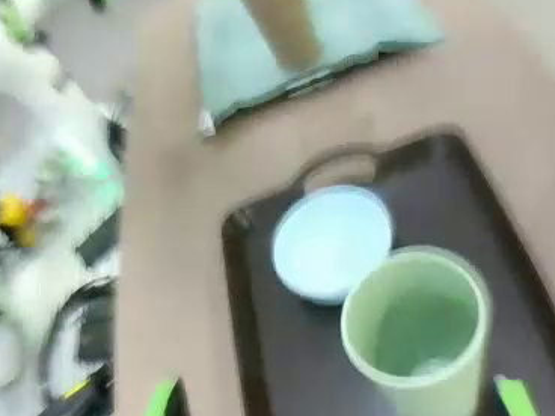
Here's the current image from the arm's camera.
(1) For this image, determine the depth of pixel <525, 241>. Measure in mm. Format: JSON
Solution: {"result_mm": 454}
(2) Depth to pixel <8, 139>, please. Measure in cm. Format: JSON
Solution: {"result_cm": 304.6}
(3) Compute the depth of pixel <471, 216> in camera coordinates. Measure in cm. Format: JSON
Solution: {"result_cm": 52.3}
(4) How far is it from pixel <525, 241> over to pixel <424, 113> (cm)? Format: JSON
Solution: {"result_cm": 23.6}
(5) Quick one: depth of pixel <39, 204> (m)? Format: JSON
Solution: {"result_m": 1.019}
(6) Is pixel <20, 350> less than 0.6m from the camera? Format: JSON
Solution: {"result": false}
